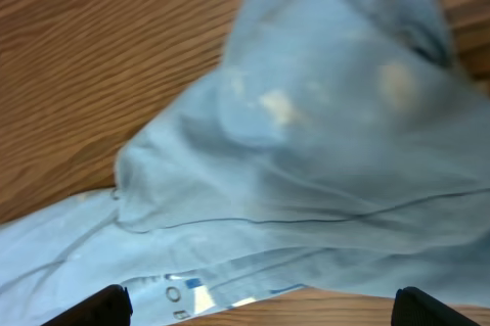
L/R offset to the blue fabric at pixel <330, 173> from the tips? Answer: right: 0.034 meters
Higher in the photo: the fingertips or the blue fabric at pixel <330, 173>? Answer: the blue fabric at pixel <330, 173>
